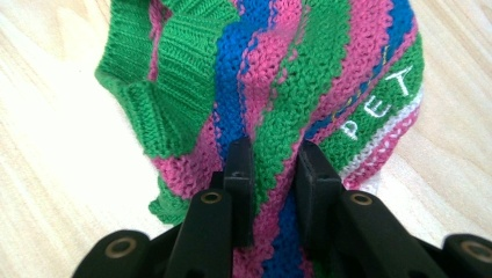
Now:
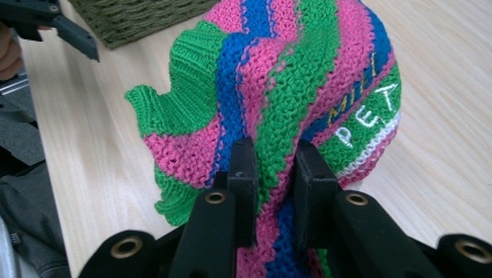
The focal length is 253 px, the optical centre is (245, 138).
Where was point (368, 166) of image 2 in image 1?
moved
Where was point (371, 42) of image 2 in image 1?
moved
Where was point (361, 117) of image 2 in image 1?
moved
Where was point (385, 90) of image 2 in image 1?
moved
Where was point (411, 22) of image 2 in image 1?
out of view
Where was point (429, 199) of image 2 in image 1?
hidden
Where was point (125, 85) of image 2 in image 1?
out of view
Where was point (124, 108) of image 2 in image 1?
out of view
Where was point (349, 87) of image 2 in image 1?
moved
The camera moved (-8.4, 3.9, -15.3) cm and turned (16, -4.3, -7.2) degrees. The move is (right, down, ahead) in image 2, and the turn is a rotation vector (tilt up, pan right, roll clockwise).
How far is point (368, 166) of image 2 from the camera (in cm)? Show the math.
In image 1: it moved, so can't triangulate
Estimated depth ≈ 10.3 cm
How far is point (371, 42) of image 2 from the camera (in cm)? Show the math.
In image 1: it moved, so can't triangulate
Estimated depth ≈ 9.5 cm
